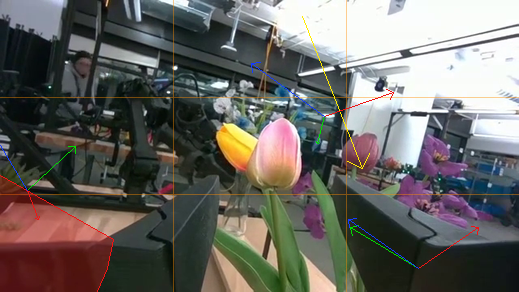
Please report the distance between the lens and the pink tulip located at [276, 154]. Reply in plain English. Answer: The pink tulip located at [276, 154] appears at a camera distance of 0.17 metres.
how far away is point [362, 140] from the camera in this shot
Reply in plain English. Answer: The distance between the camera and point [362, 140] comes out to 0.28 metres.
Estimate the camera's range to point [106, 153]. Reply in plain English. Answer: Point [106, 153] appears at a camera distance of 1.56 metres.
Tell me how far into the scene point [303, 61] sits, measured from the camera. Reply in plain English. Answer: The depth of point [303, 61] is 4.87 metres.
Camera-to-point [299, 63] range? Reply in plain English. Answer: The range from the camera to point [299, 63] is 4.87 metres.
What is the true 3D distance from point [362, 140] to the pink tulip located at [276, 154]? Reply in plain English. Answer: The vector from point [362, 140] to the pink tulip located at [276, 154] has a length of 0.15 metres.
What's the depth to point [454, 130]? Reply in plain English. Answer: Measured from the camera, point [454, 130] is 4.57 metres away.
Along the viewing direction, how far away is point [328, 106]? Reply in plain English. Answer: The photo places point [328, 106] at a depth of 5.01 metres.
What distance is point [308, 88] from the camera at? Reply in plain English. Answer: The camera is separated from point [308, 88] by 4.96 metres.
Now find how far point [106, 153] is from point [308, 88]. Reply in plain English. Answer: From point [308, 88] to point [106, 153] it is 4.03 metres.
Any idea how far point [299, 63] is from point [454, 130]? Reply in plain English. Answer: Straight-line distance, point [299, 63] to point [454, 130]: 2.96 metres.
